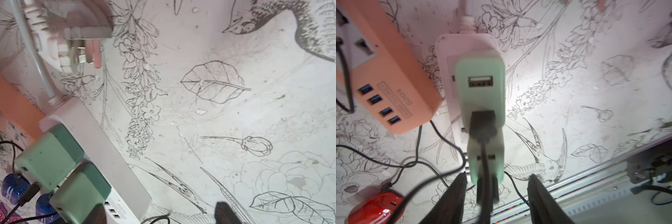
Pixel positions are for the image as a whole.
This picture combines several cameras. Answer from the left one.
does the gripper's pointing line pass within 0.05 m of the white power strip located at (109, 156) no
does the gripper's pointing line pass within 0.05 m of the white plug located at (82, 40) no
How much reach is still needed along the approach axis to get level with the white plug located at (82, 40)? 0.096 m
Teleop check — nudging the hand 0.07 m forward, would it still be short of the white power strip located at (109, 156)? yes
